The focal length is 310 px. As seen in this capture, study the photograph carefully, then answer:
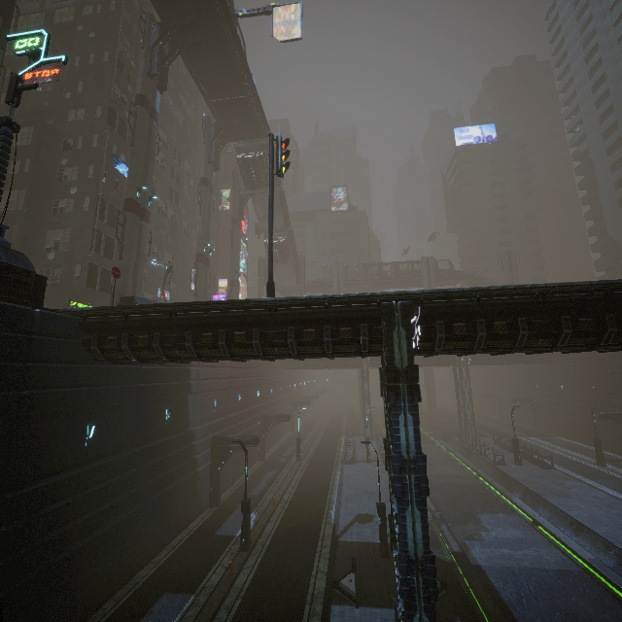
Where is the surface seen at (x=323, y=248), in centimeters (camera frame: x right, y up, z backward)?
(297, 1531, -7594)

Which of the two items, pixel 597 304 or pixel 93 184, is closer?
pixel 597 304

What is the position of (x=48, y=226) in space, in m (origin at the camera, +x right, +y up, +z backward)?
(-21.95, 7.02, -25.97)

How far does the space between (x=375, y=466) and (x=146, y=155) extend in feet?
115

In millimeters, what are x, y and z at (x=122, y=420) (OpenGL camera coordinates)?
(-9089, -5284, -15031)

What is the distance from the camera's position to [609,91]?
50094 mm

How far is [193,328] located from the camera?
40.2 feet

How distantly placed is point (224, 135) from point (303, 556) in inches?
1614

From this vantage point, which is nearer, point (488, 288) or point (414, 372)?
point (488, 288)

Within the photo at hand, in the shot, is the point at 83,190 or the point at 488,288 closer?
the point at 488,288

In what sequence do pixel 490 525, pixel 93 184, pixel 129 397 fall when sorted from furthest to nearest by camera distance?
1. pixel 93 184
2. pixel 490 525
3. pixel 129 397

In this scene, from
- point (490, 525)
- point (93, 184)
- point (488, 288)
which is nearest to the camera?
point (488, 288)

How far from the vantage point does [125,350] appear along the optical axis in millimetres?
12352

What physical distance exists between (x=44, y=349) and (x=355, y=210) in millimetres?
76176

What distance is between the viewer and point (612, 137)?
162 feet

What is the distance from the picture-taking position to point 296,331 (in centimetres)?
1157

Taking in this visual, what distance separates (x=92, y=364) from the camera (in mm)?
13273

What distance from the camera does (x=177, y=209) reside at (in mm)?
41344

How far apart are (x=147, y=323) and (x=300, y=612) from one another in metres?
13.2

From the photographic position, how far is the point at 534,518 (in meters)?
21.0

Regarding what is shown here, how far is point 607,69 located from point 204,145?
6416cm

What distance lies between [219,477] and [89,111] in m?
33.2

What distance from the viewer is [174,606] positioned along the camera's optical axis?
514 inches
